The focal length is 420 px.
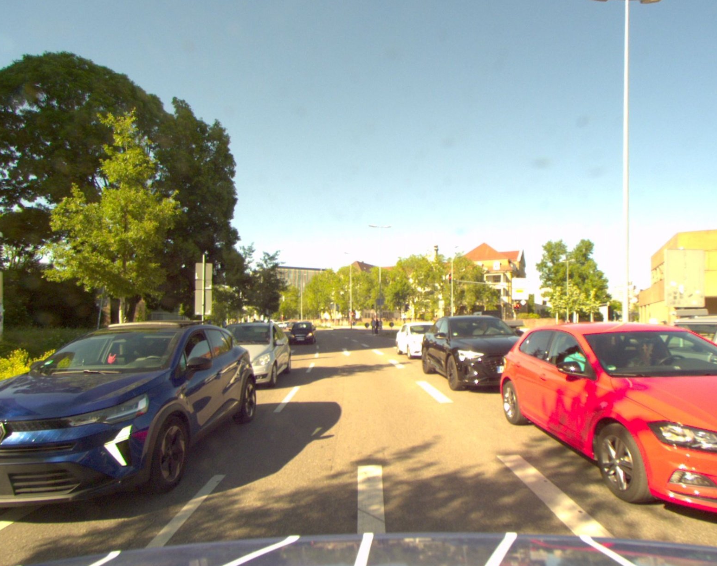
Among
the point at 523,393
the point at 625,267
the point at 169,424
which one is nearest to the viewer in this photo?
the point at 169,424

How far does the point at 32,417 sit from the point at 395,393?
23.3 feet

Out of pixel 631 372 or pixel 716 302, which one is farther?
pixel 716 302

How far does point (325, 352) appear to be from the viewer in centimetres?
2219

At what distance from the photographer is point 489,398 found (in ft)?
27.8

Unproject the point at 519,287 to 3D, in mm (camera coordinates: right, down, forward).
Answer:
(17988, 693, 46820)

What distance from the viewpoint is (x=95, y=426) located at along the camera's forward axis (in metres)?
3.26

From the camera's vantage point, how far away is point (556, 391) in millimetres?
4371

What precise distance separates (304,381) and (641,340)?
8902 mm

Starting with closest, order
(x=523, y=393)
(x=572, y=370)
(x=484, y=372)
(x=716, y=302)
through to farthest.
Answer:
(x=572, y=370)
(x=523, y=393)
(x=484, y=372)
(x=716, y=302)

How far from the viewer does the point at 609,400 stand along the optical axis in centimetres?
351

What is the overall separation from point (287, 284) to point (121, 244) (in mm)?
24086

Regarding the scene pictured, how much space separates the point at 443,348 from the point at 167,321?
41394mm

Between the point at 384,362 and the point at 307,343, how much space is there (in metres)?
15.1

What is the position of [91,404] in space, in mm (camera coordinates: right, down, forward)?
(-2258, 1044, 3549)

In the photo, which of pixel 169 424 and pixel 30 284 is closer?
pixel 169 424

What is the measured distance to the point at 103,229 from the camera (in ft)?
33.1

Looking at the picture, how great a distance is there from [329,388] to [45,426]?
24.9 feet

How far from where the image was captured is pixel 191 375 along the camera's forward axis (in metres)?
4.51

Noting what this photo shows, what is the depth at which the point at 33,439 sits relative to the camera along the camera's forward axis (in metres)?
3.07

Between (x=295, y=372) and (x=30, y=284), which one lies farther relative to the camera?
(x=30, y=284)

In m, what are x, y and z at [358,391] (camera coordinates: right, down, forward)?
(-0.01, 2.56, 9.64)

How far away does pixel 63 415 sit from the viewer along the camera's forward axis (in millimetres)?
3388
